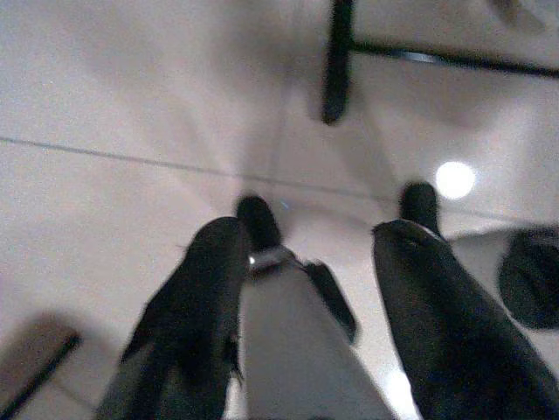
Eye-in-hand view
<question>Between the point at [81, 269] and the point at [449, 264], which is nearer the lens?</question>
<answer>It's the point at [449, 264].</answer>
<question>How far would I have to move to get from the point at [126, 184] to the point at [300, 158] in a straight line? Answer in centimeters. A rough figure will do.</question>
<answer>I get 29 centimetres.</answer>
<question>How much is the distance from the point at [338, 191] to the point at [81, 269]? Answer in centimeters. A rough figure will do.</question>
<answer>roughly 46 centimetres</answer>
<question>Between the point at [134, 231] and the point at [449, 264], what's the distance? Answer in centimeters. A rough figure will do.</question>
<answer>It comes to 59 centimetres.</answer>
<question>Does the point at [112, 231] fall at a range of less than 32 centimetres from the camera?</question>
<answer>No</answer>
